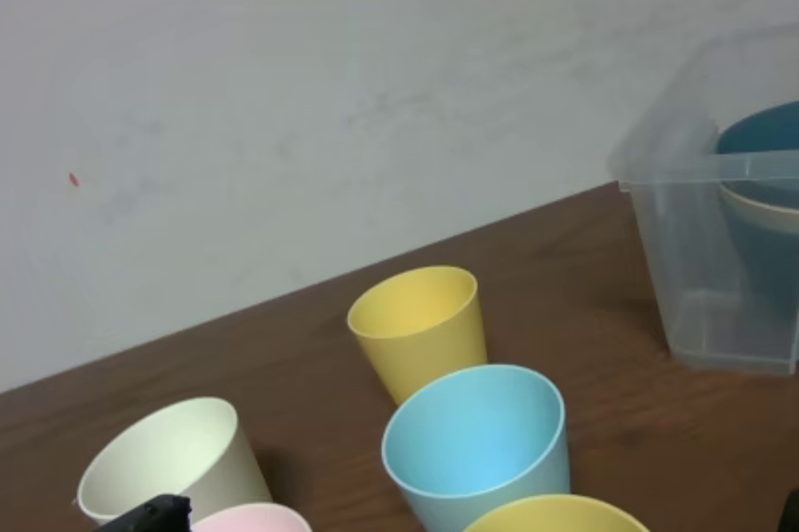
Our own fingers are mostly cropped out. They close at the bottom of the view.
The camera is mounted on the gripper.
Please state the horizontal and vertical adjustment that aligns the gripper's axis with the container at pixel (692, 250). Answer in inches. right by 4.8 / down by 1.9
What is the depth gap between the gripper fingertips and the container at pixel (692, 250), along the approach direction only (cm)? 24.7
